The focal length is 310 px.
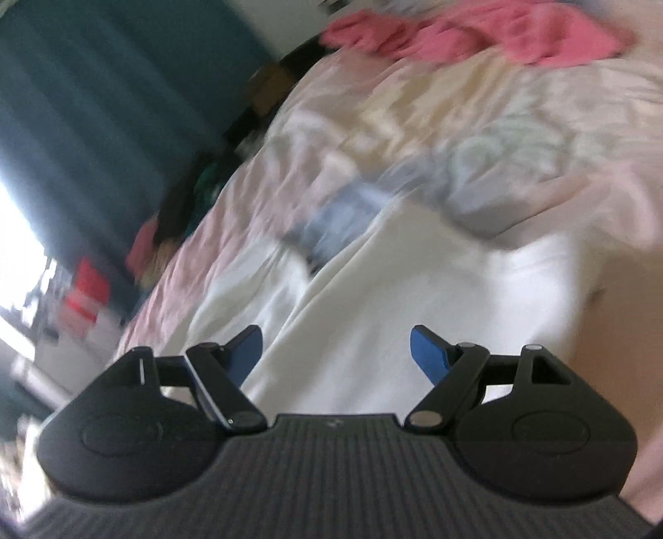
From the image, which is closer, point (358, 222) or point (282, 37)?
point (358, 222)

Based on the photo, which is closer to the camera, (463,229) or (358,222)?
(463,229)

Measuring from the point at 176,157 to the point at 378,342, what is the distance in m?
1.623

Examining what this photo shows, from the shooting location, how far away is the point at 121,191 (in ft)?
4.230

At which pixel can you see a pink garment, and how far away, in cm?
(476, 37), 43.7 cm

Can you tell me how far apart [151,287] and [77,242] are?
21.31 inches

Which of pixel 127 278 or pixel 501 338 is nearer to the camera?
pixel 501 338

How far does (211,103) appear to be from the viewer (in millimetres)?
1490

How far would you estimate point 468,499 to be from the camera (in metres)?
0.034

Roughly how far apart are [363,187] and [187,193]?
110.4 cm

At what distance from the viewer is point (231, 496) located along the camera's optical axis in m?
0.035

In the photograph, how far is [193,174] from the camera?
1.289 m

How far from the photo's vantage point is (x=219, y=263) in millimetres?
515

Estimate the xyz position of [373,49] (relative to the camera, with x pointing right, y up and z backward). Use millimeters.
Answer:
(92, 525, -639)

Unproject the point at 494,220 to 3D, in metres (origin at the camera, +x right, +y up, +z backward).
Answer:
(0.148, 0.036, -0.261)

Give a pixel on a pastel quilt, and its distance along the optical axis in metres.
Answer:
[435,124], 0.405 metres

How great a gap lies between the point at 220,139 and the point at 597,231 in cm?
175.2

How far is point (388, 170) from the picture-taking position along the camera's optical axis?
0.410 metres

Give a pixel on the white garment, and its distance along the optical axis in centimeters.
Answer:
(414, 299), 24.3 centimeters

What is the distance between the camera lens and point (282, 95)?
1.381 metres
